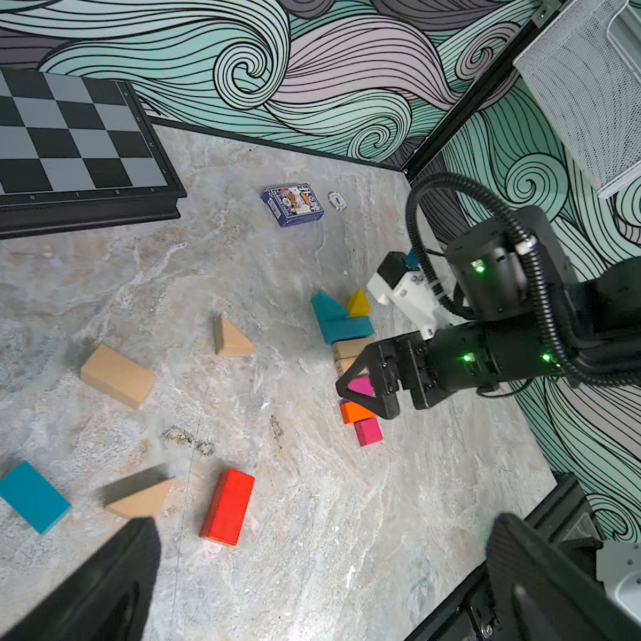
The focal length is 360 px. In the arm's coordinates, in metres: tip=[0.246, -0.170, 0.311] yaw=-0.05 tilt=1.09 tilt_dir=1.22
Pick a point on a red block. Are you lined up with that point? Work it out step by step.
Red block: pixel (227, 506)
Going straight down, the gripper lands at: (152, 551)
Error right in the picture: about 0.055 m
Error up in the picture: about 0.035 m
Picture right, in the arm's axes = (cos(yaw), sin(yaw)) = (cos(-0.05), sin(-0.05)) = (0.999, -0.050)
Picture up, in the arm's axes = (-sin(yaw), cos(yaw)) = (0.050, 0.999)
Move = error right * picture right + error up * picture up = 0.055 * (0.999, -0.050) + 0.035 * (0.050, 0.999) = (0.057, 0.032) m
Target = tip + move = (0.246, -0.170) + (0.057, 0.032) = (0.303, -0.138) m
Length of the move = sqrt(0.057^2 + 0.032^2) = 0.065 m
Lined up (within 0.02 m)? 0.065 >= 0.02, so no
